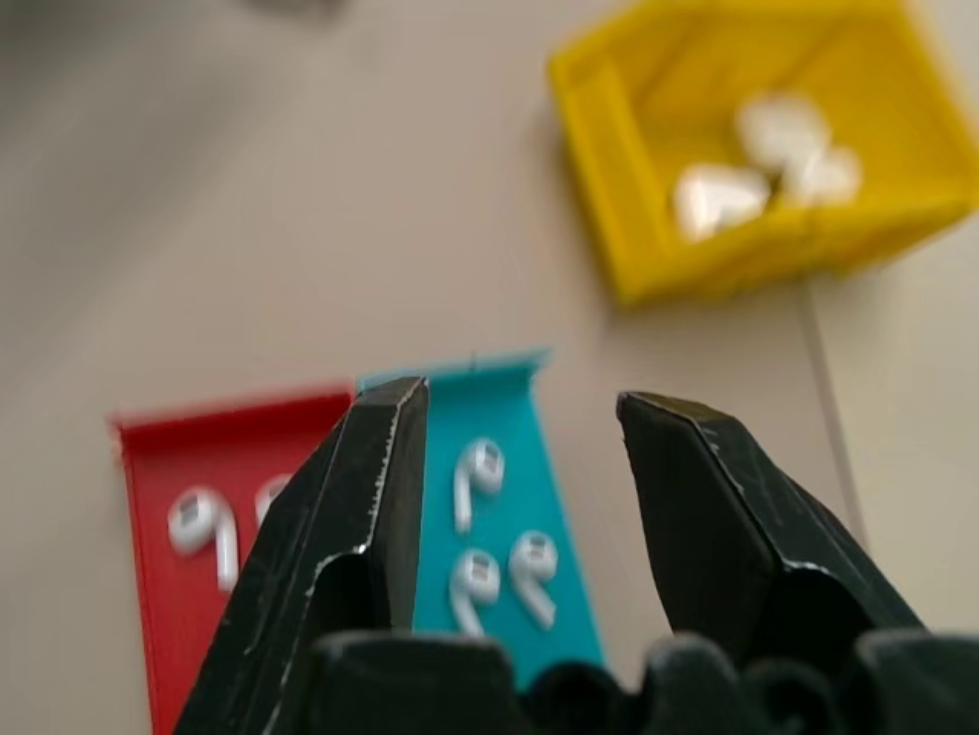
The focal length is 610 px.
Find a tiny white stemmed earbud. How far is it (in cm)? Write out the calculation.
Location: (536, 552)
Opposite edges: (533, 532), (533, 616)
Apparent size = 616 - 532 = 84 px
True size ≈ 2.9 cm
Depth = focal length * true size / apparent size = 610 * 2.9 / 84 = 21.1 cm
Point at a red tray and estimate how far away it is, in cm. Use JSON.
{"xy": [230, 450], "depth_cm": 20.4}
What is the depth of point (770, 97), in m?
0.316
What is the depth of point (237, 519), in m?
0.198
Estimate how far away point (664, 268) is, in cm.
23.9
